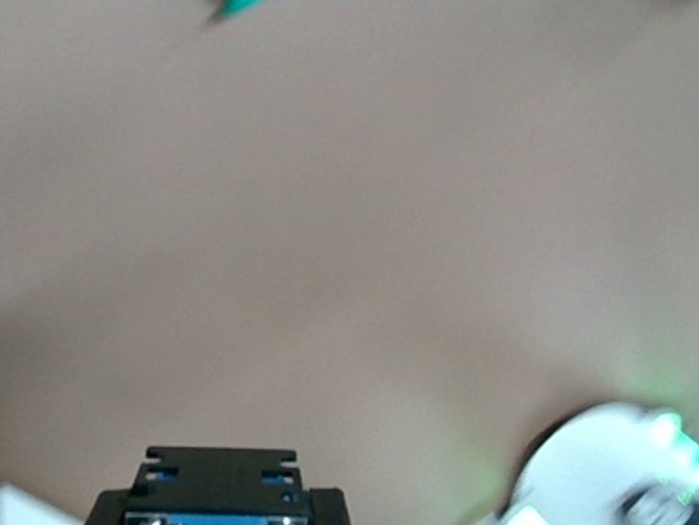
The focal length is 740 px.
1. Please identify which of the point at x=145, y=297 and the point at x=582, y=309 is nearest the camera.
The point at x=145, y=297.
2. Tell me the distance from the camera to the point at x=437, y=480. In m, please.
0.659 m.
3. Give me the range from the camera to the point at x=363, y=326. In m, please.
0.569 m.
